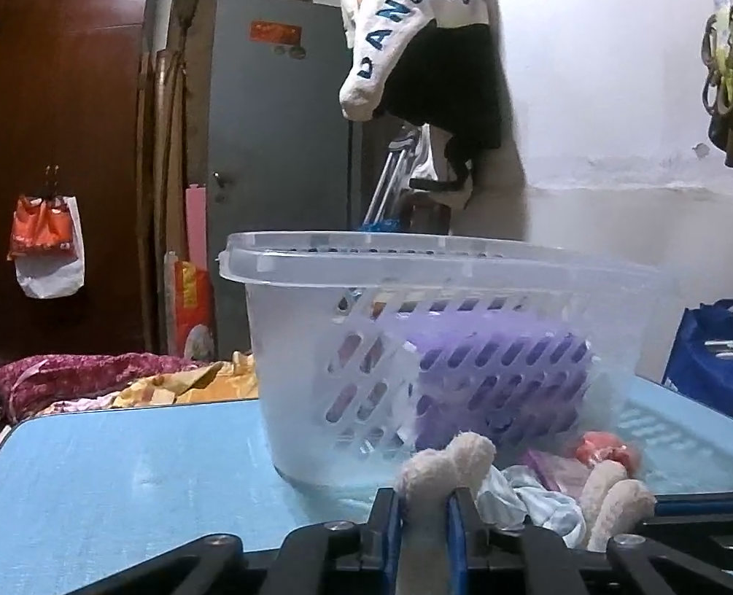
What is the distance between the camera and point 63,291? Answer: In camera coordinates, point 63,291 has a depth of 209.6 centimetres.
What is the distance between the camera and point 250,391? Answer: In camera coordinates, point 250,391 has a depth of 119.0 centimetres.
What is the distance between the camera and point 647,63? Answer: In camera coordinates, point 647,63 has a depth of 95.2 centimetres.
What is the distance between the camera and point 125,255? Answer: In camera coordinates, point 125,255 has a depth of 225.4 centimetres.
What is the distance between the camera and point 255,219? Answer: In camera coordinates, point 255,219 has a depth of 272.3 centimetres.
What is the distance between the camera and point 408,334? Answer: In camera coordinates, point 408,334 has a depth of 28.0 centimetres.
